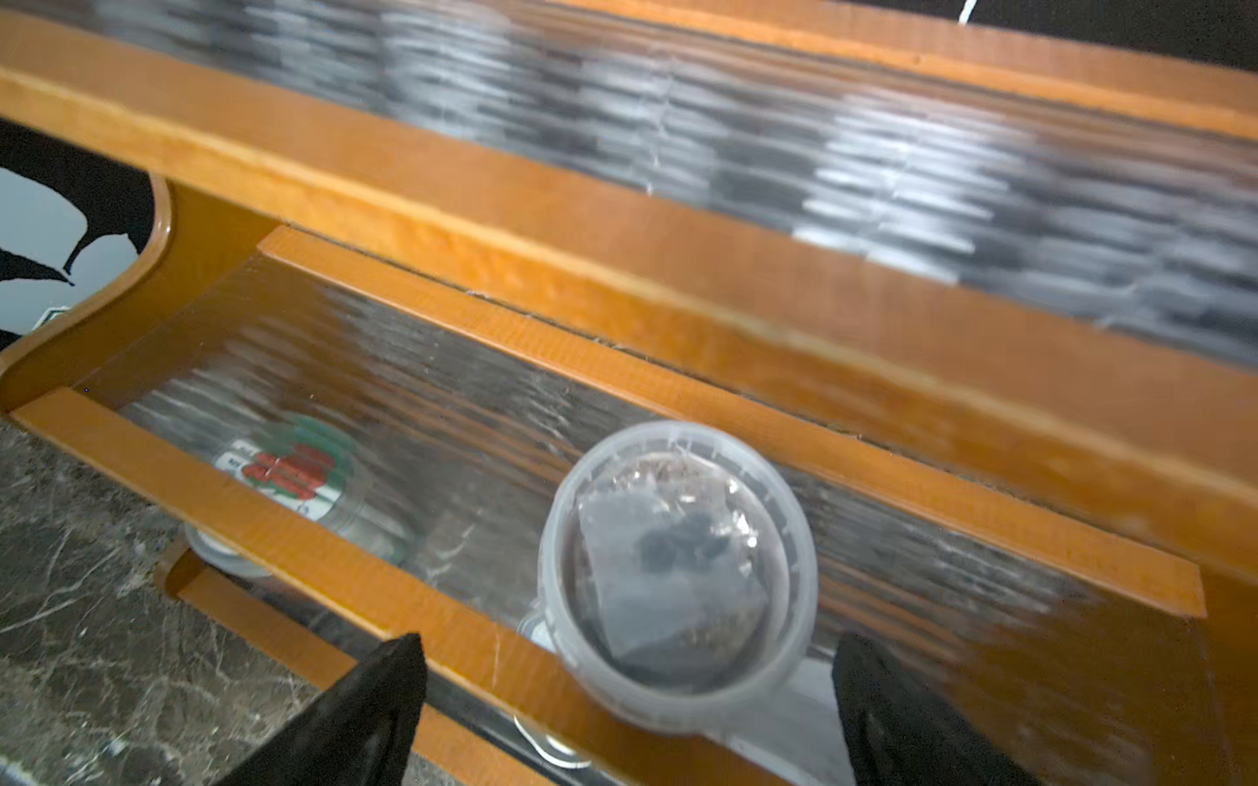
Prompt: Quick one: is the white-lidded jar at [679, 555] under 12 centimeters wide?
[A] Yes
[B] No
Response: [A]

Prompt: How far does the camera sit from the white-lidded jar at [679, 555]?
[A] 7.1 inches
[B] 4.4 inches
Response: [B]

